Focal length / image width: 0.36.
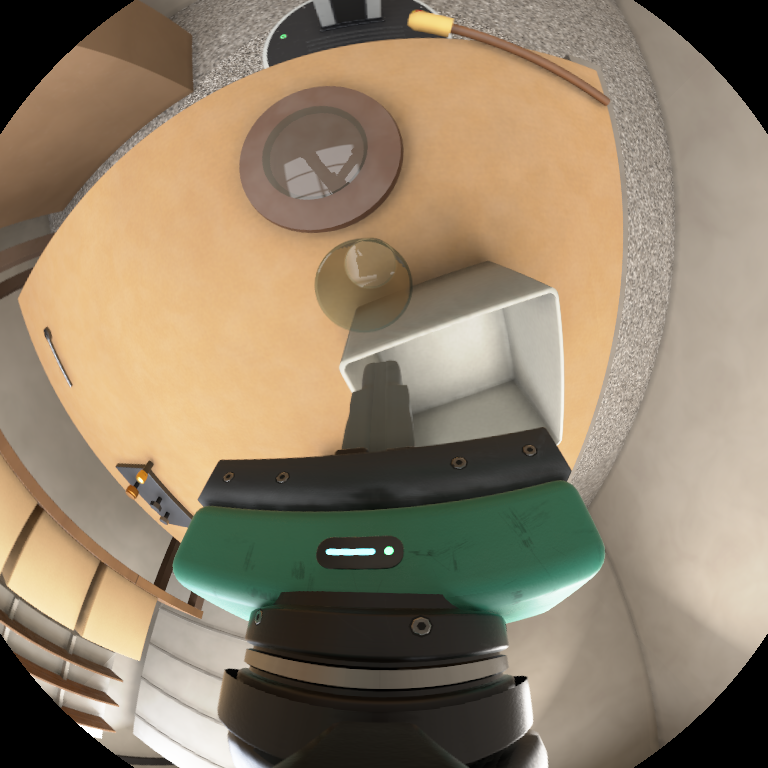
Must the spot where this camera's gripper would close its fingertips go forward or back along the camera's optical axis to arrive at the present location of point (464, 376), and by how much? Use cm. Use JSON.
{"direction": "forward", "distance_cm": 24.9}

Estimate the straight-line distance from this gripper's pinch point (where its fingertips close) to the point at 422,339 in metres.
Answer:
0.231

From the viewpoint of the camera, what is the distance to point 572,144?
216 mm

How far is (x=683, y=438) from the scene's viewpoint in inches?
37.49

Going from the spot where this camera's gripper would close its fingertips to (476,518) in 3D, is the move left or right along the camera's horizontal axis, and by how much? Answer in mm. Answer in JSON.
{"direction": "right", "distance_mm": 21}

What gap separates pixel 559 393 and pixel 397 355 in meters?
0.225

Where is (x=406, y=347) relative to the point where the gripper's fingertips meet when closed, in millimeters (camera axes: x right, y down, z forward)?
(32, -47, 223)

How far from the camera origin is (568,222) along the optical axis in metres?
0.284

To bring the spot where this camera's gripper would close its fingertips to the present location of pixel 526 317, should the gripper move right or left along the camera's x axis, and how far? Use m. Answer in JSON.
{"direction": "right", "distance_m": 0.160}

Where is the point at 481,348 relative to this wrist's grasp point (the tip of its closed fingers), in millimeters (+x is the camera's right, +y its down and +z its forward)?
(144, -48, 224)

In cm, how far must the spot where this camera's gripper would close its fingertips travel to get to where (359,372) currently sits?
10.8

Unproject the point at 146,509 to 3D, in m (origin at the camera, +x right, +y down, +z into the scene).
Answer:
(-0.952, 0.503, 0.733)

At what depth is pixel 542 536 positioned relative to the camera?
0.045m

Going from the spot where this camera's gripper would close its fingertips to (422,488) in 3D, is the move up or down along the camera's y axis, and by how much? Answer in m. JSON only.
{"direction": "down", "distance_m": 0.031}

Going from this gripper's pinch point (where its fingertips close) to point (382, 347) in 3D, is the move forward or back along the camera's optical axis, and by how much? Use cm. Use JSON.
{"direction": "forward", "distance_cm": 5.4}

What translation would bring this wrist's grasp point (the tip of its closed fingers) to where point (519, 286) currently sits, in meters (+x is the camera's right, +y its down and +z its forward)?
(0.119, -0.081, 0.048)

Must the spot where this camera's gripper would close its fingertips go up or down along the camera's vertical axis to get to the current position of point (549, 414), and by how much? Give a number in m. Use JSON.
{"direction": "down", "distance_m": 0.042}

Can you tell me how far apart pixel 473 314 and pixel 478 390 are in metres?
0.246

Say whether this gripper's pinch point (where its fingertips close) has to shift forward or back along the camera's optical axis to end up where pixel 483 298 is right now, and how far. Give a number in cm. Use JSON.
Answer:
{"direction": "forward", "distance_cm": 5.4}

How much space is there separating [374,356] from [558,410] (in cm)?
24.0
